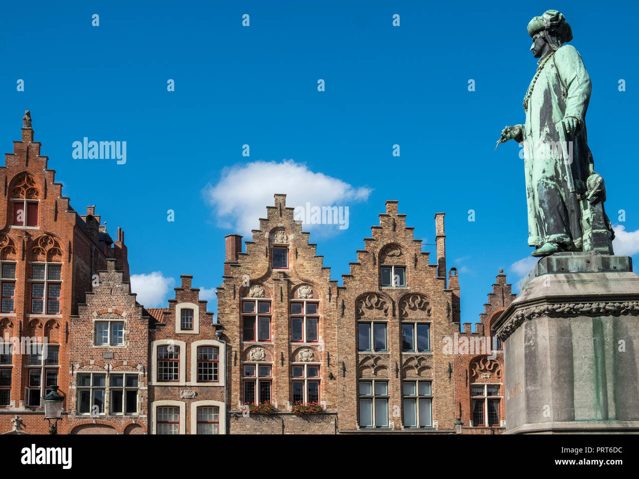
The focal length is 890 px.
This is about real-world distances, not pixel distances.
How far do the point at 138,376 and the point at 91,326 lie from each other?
259cm

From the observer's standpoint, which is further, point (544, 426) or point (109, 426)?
point (109, 426)

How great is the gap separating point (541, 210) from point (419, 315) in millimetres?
27847

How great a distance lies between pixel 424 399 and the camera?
117 feet

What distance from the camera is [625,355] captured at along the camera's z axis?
7.97m

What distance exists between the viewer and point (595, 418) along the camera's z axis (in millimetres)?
7810

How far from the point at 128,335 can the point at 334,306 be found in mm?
8218

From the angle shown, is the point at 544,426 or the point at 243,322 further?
the point at 243,322

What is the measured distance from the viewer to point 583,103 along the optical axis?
892 centimetres

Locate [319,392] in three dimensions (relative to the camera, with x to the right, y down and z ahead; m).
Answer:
(0.00, 6.09, 35.38)

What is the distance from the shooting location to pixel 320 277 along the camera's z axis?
3628 centimetres

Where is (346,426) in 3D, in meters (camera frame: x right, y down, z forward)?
(1.04, 7.30, 34.78)

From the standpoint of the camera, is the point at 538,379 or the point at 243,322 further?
the point at 243,322

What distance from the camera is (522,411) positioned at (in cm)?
831

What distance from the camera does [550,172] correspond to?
8.92m

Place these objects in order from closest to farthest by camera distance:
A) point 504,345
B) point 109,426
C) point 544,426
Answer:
point 544,426 < point 504,345 < point 109,426

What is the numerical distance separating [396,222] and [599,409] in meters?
29.4

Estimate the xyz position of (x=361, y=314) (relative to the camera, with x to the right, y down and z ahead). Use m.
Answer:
(1.69, 3.04, 36.09)

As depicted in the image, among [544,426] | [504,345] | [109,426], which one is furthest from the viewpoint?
[109,426]

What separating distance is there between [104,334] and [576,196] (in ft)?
91.3

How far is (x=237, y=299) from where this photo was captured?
35415 mm

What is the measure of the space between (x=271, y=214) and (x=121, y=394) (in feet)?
30.5

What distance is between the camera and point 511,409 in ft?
29.2
